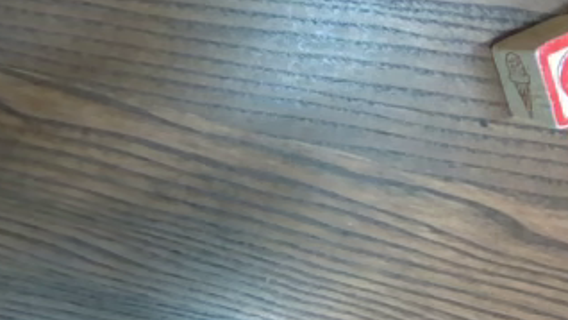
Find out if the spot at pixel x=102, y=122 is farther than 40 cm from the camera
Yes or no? no
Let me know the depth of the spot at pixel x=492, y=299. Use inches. Approximately 9.5 in.
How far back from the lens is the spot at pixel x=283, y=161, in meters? Its depth is about 0.217 m.
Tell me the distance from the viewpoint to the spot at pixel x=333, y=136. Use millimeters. I'd estimate 218 mm.
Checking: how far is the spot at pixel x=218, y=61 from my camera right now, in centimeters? It's roughly 20.6 cm from the lens.
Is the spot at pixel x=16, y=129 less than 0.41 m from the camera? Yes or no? yes
